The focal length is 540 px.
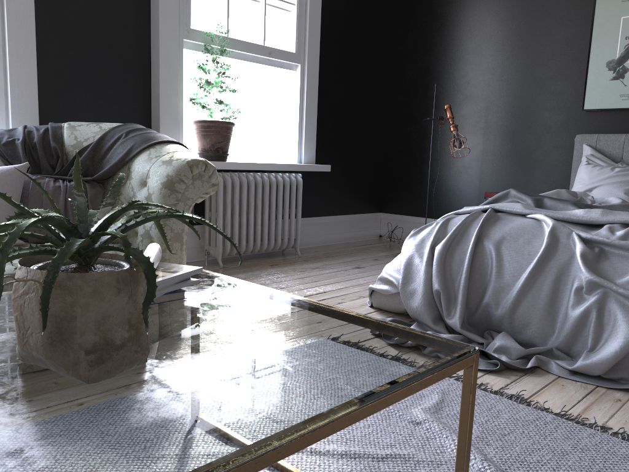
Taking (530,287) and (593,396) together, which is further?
(530,287)

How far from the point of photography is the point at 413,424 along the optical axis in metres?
2.00

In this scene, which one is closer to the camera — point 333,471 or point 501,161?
point 333,471

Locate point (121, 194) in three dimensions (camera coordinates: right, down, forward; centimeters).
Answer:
(-111, -30, 313)

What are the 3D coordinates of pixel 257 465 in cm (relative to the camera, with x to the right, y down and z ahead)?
(-8, 30, 74)

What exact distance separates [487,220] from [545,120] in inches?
110

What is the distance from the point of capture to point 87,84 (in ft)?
13.4

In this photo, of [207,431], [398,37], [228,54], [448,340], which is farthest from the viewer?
[398,37]

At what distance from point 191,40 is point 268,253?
212cm

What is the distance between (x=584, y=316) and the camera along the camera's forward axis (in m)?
2.59

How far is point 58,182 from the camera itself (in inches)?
121

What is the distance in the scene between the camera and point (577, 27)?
5.18 metres

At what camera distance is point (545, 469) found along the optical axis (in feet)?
5.74

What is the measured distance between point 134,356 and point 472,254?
7.86 ft

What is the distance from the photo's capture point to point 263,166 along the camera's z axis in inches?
199

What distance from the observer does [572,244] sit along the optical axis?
282 centimetres

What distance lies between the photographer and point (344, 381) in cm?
98

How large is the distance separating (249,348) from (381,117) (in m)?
5.95

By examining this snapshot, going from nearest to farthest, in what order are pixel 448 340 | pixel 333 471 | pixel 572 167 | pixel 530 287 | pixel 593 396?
pixel 448 340 → pixel 333 471 → pixel 593 396 → pixel 530 287 → pixel 572 167

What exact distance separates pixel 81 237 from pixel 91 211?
17cm

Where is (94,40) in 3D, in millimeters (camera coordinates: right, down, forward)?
(-1654, -1551, 4090)

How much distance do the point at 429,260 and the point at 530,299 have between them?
60 cm

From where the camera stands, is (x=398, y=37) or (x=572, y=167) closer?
(x=572, y=167)
